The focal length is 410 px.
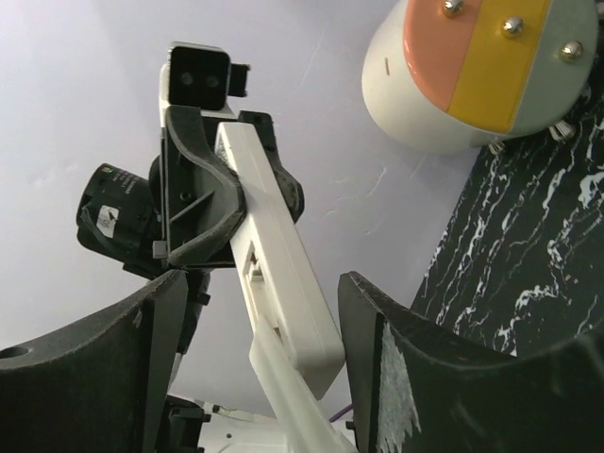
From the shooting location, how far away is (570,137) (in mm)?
527

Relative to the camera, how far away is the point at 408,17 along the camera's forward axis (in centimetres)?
47.1

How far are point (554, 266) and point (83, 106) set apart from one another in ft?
2.379

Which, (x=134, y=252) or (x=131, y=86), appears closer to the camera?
(x=134, y=252)

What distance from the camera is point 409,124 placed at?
1.847 ft

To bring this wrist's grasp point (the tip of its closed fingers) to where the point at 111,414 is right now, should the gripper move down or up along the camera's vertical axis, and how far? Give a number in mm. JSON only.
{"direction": "down", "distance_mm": 19}

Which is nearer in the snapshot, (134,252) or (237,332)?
(134,252)

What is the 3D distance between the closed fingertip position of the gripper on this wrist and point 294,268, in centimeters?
1.5

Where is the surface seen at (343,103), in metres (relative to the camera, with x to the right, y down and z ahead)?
(0.068, -0.208, 0.698)

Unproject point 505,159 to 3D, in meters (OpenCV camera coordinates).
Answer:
(0.312, -0.104, 0.645)

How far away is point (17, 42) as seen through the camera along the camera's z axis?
0.625 metres

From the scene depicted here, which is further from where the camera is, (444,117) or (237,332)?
(237,332)

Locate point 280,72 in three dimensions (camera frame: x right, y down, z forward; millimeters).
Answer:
(-36, -254, 676)

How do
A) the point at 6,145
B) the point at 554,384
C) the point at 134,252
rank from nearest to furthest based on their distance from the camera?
the point at 554,384 → the point at 134,252 → the point at 6,145

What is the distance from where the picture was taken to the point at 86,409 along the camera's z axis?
69 mm

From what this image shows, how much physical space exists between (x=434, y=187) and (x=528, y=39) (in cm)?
30.6

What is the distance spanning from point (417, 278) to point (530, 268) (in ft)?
0.947

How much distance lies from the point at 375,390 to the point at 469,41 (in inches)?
19.22

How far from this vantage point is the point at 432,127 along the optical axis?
0.532 metres

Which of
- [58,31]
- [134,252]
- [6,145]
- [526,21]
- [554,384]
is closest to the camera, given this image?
[554,384]

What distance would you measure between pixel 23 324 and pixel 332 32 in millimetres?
782

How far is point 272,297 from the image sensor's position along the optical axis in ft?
0.493

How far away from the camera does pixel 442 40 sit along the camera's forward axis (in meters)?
0.472

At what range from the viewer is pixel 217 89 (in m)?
0.288

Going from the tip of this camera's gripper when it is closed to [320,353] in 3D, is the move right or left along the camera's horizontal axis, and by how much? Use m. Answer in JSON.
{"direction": "right", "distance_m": 0.021}

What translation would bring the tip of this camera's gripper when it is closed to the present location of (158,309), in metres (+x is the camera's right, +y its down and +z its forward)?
(-0.024, 0.004, -0.038)

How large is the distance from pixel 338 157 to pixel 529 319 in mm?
385
